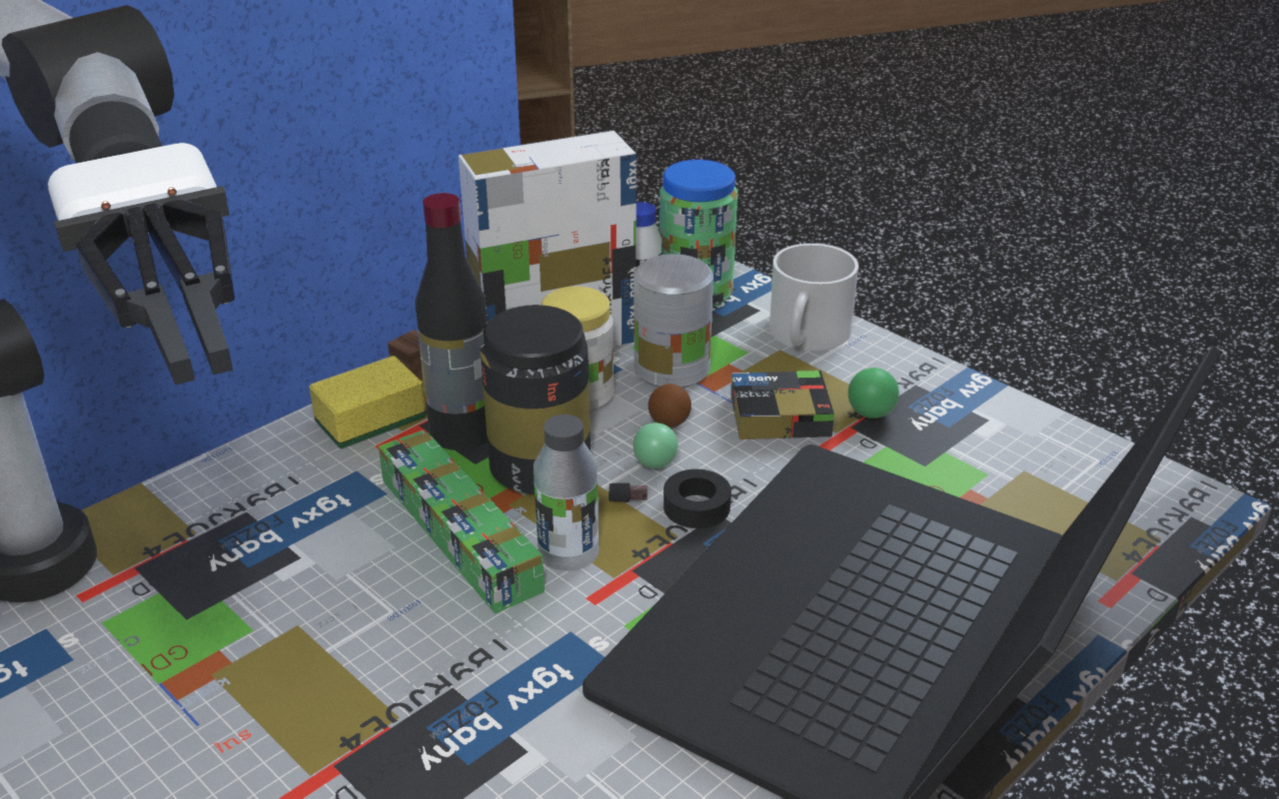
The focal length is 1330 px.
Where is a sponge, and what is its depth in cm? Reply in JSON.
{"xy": [367, 401], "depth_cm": 118.8}
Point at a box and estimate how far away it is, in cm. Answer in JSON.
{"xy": [463, 521], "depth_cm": 105.0}
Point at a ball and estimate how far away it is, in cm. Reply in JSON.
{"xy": [655, 445], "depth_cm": 114.6}
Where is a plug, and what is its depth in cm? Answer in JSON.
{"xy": [627, 492], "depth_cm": 112.5}
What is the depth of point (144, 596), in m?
1.04
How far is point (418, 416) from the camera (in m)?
1.23
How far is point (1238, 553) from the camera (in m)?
1.11
